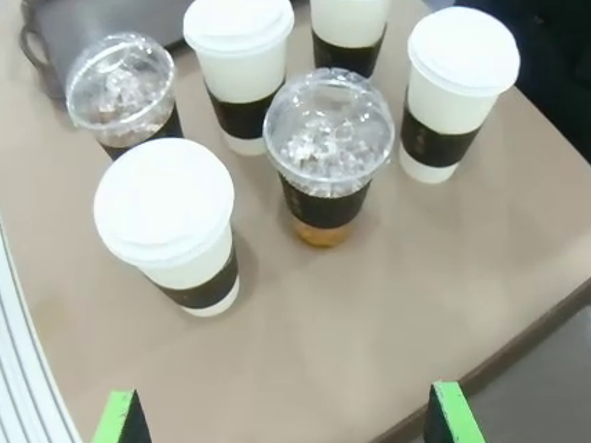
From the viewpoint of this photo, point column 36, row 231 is 47.8 cm away.
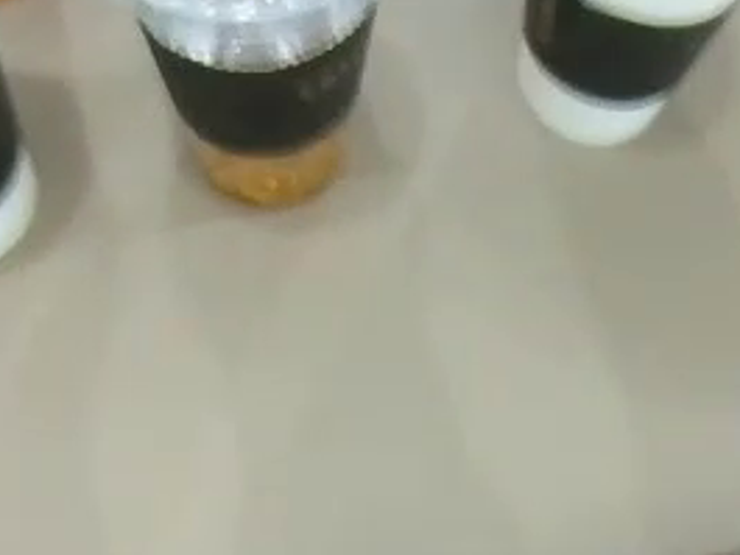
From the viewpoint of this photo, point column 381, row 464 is 34.7 cm away.
